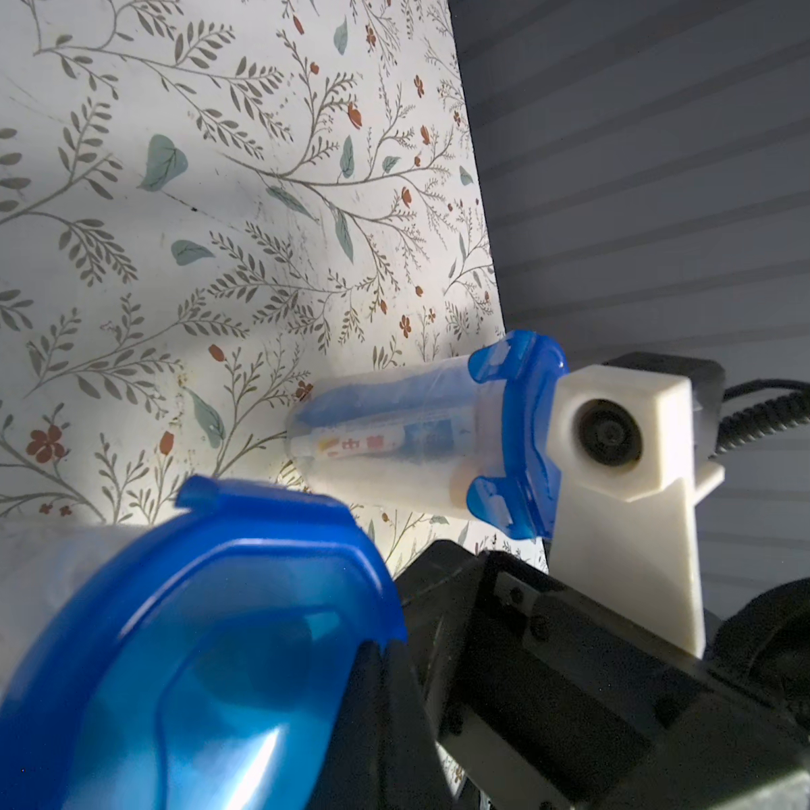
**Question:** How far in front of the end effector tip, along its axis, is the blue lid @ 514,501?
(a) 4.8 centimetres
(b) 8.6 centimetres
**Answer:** b

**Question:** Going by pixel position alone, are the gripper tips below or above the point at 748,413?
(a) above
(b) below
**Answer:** b

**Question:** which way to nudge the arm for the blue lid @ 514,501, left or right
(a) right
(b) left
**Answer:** a

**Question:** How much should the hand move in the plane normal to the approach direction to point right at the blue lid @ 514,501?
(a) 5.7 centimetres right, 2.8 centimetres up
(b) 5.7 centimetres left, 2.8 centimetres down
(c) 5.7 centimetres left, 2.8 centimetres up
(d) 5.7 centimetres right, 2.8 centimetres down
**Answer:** d

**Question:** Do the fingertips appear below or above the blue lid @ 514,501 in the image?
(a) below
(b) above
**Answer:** a

